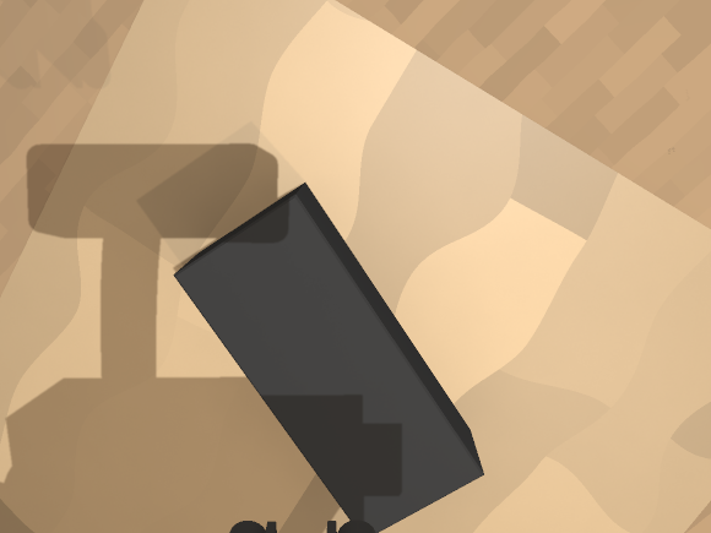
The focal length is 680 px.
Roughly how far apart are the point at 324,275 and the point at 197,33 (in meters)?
0.103

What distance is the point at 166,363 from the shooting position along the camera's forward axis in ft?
0.921

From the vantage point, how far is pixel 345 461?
24.9 cm

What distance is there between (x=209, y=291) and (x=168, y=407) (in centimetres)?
7.7

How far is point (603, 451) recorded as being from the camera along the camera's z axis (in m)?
0.286

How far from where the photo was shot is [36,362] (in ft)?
0.925

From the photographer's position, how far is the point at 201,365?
0.281 metres

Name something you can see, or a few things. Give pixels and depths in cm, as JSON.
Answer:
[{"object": "box", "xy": [332, 362], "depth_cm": 24.0}]

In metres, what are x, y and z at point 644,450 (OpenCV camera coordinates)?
(0.119, 0.076, 0.286)

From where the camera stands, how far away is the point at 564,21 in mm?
247

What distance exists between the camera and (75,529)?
30.0 cm

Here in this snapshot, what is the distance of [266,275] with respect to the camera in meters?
0.233

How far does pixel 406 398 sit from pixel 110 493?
14.6cm

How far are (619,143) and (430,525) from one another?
0.175 m

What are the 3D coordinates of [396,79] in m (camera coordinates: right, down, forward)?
(0.015, -0.070, 0.252)
